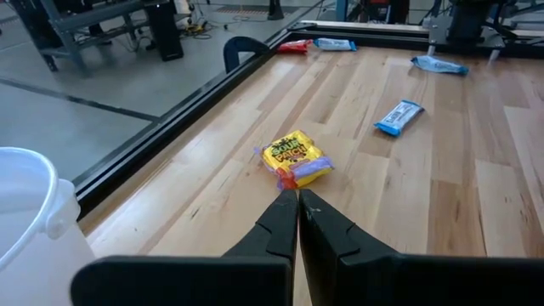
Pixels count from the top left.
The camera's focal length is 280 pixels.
Does the yellow packet measure wider than 0.15m across?
No
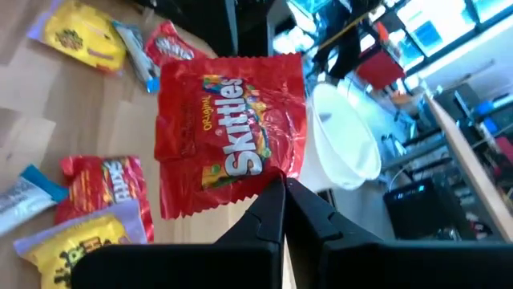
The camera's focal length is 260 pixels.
Does the red candy packet at column 232, row 116 measure wider than 0.1m across?
No
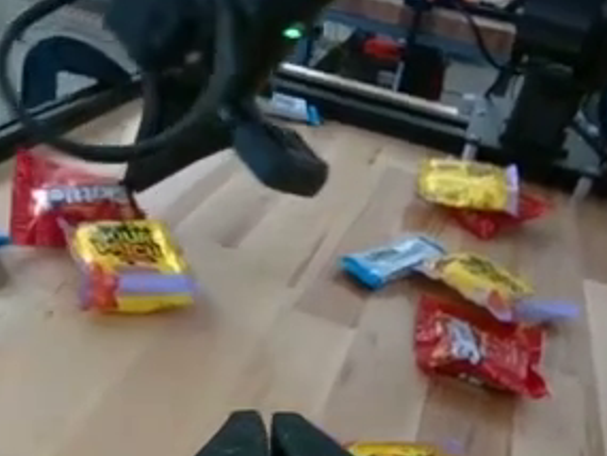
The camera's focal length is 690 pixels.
Does the yellow candy at column 126, row 250 measure wider than 0.02m across?
Yes
